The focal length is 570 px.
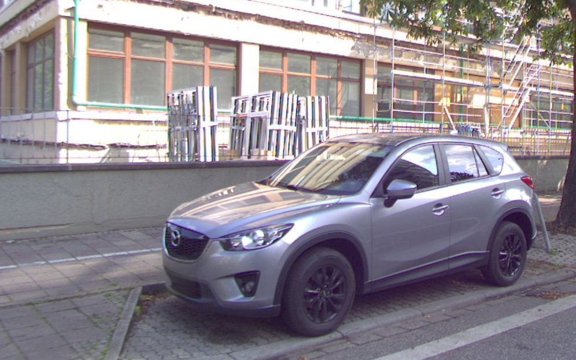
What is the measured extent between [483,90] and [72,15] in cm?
1970

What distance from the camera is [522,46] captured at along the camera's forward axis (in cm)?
2615

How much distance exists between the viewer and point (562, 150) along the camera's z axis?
32.3 meters

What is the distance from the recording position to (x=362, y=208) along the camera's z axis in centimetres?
499

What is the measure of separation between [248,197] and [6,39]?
1944cm

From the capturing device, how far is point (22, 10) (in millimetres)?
19994

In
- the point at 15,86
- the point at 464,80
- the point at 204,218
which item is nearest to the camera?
the point at 204,218

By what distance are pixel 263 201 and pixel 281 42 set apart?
1674cm

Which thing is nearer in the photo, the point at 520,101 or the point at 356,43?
the point at 356,43

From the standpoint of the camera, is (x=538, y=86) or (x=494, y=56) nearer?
(x=494, y=56)

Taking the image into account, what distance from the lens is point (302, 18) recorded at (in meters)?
21.3

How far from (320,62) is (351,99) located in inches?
79.0

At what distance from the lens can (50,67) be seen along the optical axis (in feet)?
54.8

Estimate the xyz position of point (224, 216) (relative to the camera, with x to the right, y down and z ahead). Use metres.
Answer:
(-0.49, 0.28, 4.63)

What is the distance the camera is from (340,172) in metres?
6.86

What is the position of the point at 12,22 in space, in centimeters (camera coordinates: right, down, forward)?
(-930, -519, 2022)

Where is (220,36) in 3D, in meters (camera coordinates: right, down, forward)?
(-2.25, -4.70, 19.48)

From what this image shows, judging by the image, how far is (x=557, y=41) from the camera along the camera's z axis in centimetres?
1320

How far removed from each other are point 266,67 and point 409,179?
20.5 m

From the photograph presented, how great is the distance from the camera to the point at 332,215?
187 inches

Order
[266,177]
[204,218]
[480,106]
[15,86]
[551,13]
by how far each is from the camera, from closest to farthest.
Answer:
[204,218]
[266,177]
[551,13]
[15,86]
[480,106]

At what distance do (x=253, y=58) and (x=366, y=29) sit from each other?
5.53 m

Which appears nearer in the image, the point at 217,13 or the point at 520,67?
the point at 217,13
